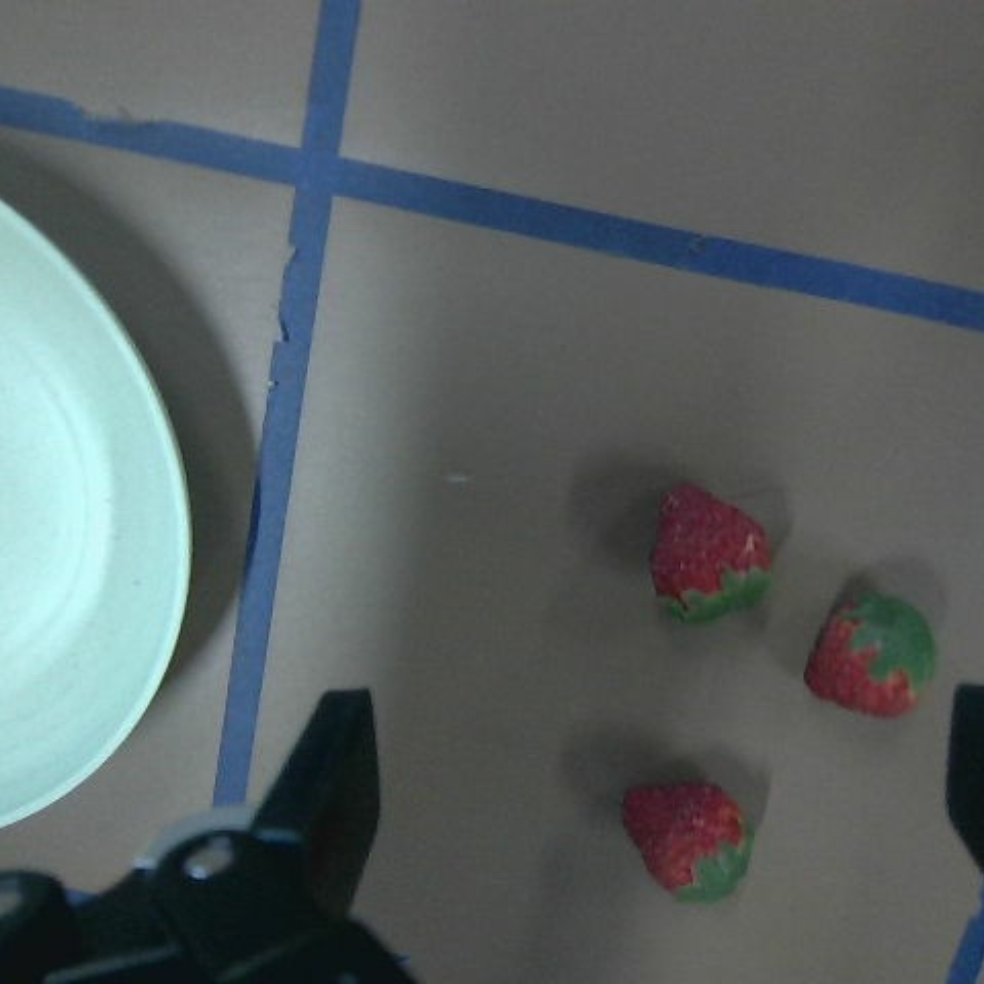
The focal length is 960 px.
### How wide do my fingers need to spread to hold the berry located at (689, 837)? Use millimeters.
Roughly 34 mm.

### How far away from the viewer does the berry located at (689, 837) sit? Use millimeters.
Around 262 mm.

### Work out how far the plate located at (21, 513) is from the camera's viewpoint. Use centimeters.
It's roughly 26.6 cm from the lens.

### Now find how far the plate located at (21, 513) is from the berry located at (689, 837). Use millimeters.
Around 206 mm, point to point.

